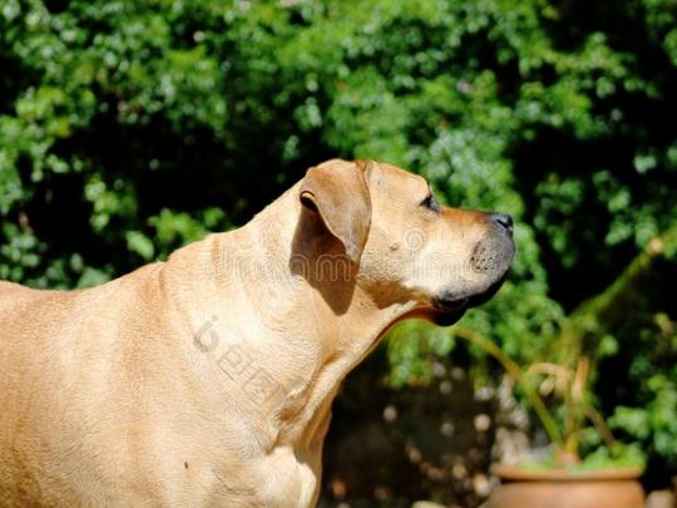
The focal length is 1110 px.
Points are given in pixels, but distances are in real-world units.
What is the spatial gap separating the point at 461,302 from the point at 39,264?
319cm

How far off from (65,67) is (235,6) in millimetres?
912

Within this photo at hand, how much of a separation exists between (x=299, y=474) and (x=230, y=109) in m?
2.93

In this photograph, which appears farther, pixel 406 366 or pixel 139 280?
pixel 406 366

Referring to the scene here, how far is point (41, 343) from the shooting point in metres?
3.37

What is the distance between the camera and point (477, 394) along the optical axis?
706 centimetres

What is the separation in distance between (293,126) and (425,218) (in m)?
2.43

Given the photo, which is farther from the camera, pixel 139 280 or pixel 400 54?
pixel 400 54

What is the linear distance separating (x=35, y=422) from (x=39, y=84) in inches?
114

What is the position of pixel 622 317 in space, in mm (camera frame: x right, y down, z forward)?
(1712, 386, 6677)

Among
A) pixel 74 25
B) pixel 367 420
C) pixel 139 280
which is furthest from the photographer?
pixel 367 420

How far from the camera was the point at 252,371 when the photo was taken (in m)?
3.21

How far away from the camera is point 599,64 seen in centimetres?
622

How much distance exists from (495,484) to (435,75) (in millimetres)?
2636

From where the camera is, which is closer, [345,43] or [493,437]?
[345,43]

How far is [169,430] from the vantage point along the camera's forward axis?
3.09 m

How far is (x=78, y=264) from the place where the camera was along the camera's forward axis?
6082 millimetres

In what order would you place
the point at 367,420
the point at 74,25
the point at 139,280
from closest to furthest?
the point at 139,280 < the point at 74,25 < the point at 367,420

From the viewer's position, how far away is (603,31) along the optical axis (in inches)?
258

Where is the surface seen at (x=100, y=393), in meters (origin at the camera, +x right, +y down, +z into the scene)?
(-0.68, 0.40, 3.18)

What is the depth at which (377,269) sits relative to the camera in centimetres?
342

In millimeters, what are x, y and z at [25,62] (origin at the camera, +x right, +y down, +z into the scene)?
(-1593, -977, 5678)

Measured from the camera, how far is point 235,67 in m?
5.73
